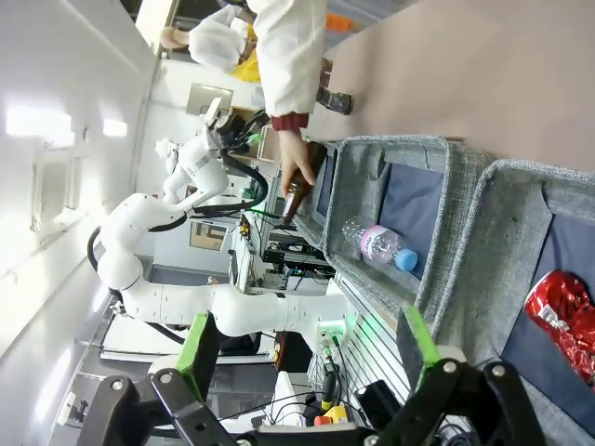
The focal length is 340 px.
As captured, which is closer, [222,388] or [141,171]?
[222,388]

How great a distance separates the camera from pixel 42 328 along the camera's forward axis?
2282 millimetres

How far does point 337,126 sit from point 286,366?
5.494 feet

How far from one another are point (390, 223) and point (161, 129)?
526.2 cm

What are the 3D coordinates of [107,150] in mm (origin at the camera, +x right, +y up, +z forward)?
(-2246, 926, 3465)

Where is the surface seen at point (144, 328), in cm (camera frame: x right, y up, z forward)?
(-178.1, -114.6, 352.6)

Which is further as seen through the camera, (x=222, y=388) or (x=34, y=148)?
(x=222, y=388)

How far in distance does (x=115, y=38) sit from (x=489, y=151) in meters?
3.729

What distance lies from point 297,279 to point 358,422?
1.850 metres

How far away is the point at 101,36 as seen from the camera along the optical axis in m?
2.424

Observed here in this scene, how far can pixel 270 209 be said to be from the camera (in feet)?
7.643

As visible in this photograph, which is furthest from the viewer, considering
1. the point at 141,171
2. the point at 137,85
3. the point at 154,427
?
the point at 141,171

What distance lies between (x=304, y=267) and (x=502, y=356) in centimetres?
221.4

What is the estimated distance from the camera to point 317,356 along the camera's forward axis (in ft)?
3.334

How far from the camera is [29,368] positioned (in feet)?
6.507

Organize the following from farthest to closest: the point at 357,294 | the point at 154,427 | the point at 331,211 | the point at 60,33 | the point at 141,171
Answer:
the point at 141,171 > the point at 60,33 > the point at 357,294 > the point at 331,211 > the point at 154,427

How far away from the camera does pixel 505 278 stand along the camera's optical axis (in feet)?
1.003

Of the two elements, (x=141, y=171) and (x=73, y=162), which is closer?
(x=73, y=162)

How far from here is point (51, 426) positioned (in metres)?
2.083

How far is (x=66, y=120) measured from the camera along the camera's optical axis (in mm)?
2276

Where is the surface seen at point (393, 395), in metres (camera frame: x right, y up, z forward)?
(0.195, -0.339, 0.615)

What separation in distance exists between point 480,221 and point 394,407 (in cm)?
46.8

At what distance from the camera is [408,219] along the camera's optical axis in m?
0.519
